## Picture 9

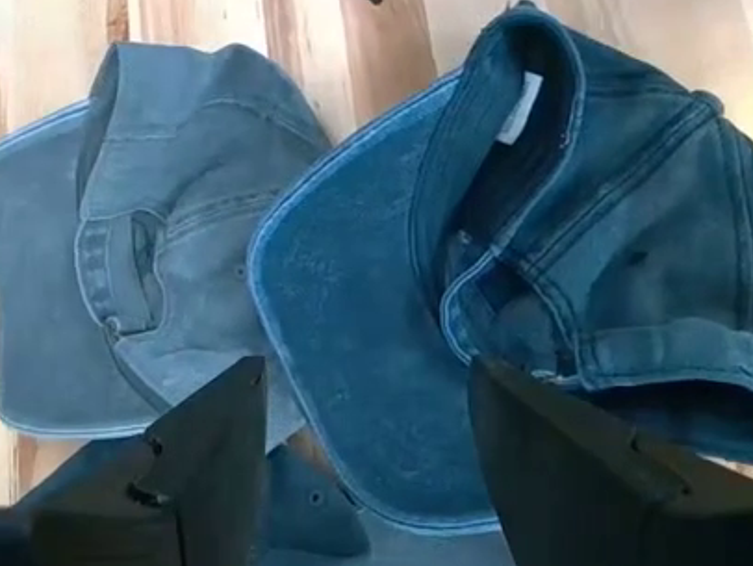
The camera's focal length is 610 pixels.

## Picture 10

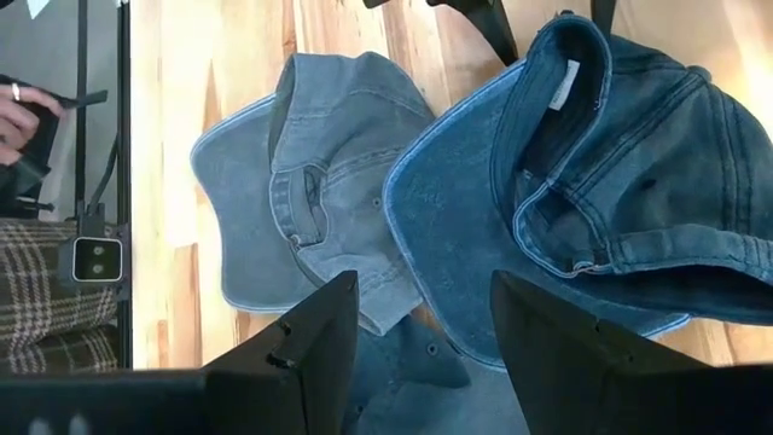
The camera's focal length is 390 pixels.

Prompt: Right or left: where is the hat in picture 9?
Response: left

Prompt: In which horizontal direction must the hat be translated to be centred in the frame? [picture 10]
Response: left

